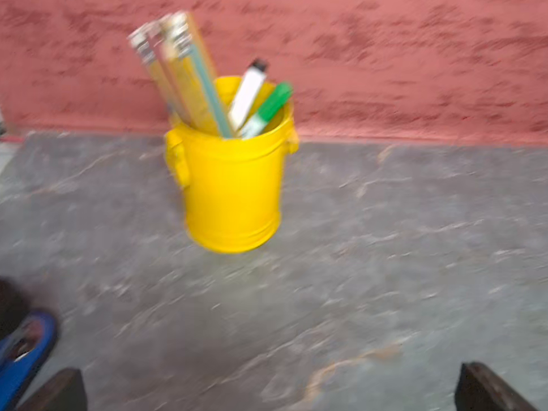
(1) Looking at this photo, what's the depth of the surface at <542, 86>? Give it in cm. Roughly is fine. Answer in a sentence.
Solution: Its depth is about 47 centimeters.
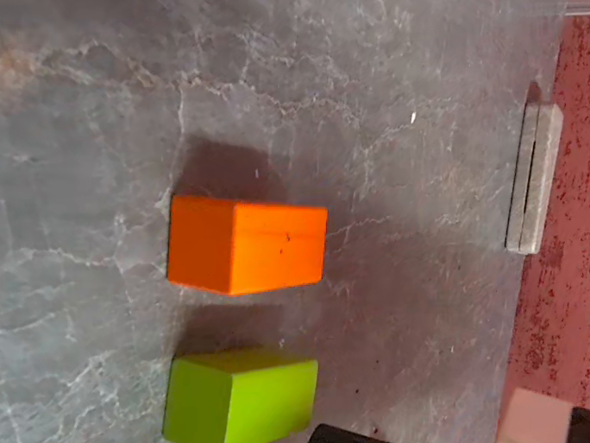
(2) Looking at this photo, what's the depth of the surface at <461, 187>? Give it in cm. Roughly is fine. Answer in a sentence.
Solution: Its depth is about 50 centimeters.
